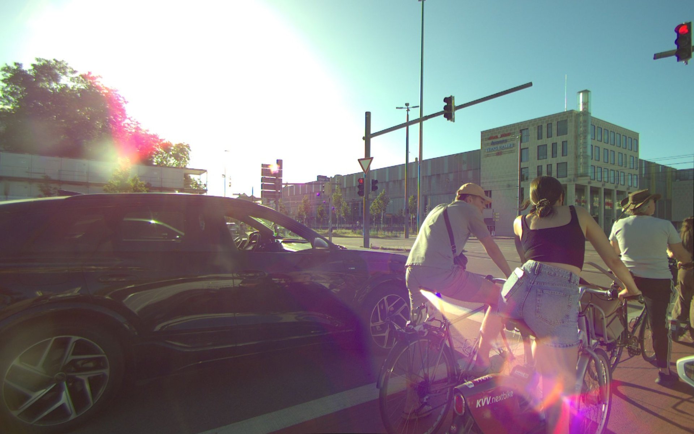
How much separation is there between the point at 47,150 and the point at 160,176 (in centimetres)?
1474

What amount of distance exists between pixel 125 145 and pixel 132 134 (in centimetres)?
174

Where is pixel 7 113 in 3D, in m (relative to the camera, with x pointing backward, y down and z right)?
(-49.09, -14.12, -47.20)

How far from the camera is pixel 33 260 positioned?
2496mm

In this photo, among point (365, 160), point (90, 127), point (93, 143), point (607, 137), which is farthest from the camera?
point (607, 137)

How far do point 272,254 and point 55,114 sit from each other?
2192 inches

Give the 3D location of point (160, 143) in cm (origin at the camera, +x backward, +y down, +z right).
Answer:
(-6508, -1330, -3454)

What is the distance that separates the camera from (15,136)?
4863 cm

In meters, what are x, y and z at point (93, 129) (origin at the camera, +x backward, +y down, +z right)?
(-55.81, -13.53, -40.12)

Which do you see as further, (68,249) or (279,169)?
(279,169)

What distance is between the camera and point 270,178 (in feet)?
108

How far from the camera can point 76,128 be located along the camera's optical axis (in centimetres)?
4489

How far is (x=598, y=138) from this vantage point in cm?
6559

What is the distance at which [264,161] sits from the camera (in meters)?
32.7

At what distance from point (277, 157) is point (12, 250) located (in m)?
31.8

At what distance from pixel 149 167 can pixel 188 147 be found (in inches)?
917

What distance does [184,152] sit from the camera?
64066mm

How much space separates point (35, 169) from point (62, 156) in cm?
266

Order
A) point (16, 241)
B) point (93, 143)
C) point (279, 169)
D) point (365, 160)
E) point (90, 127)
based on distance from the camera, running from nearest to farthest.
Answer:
point (16, 241) < point (365, 160) < point (279, 169) < point (90, 127) < point (93, 143)

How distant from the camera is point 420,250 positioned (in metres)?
2.50

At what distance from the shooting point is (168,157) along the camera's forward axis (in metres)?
70.3

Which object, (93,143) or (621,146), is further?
(621,146)

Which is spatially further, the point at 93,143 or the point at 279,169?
the point at 93,143
